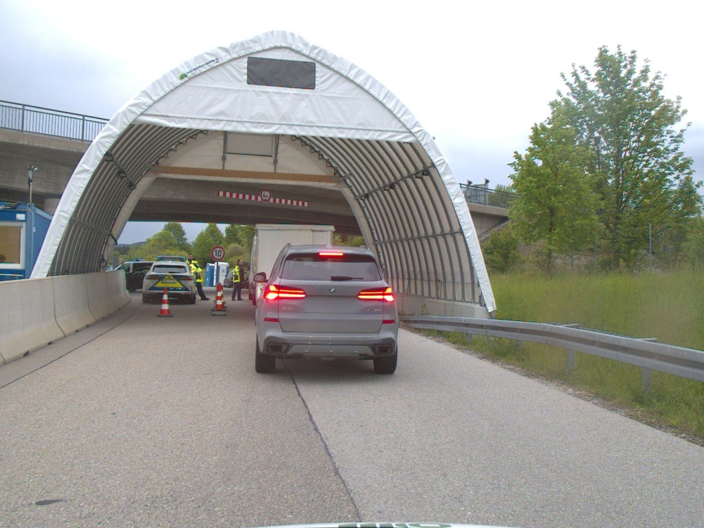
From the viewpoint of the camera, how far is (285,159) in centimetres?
2673

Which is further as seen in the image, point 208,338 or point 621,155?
point 621,155

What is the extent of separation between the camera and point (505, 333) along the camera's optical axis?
12510mm

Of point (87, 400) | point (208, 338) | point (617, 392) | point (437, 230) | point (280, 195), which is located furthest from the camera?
point (280, 195)

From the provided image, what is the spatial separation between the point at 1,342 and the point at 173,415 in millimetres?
5129

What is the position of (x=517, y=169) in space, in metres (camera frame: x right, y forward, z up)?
(6.66, 28.48, 3.64)

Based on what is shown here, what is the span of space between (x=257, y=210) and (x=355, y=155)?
74.5 feet

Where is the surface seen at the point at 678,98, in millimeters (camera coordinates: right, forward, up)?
(14821, 32110, 7151)

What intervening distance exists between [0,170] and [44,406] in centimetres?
2738

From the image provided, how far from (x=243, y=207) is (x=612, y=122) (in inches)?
904

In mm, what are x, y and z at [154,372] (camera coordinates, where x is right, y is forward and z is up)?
(-2754, 9926, -1437)

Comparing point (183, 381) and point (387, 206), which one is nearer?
point (183, 381)

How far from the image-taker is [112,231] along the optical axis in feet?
83.0

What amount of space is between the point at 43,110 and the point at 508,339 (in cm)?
2517

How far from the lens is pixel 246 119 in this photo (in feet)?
54.1

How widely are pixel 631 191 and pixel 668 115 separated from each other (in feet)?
12.0

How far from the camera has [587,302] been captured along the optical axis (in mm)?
14234

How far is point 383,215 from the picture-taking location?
2520 cm

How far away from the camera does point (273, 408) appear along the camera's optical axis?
7.57 m

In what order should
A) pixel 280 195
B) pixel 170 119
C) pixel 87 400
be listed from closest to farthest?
pixel 87 400 < pixel 170 119 < pixel 280 195

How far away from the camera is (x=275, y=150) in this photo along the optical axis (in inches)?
1049

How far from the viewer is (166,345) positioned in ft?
42.8

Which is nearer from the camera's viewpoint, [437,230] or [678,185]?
[437,230]
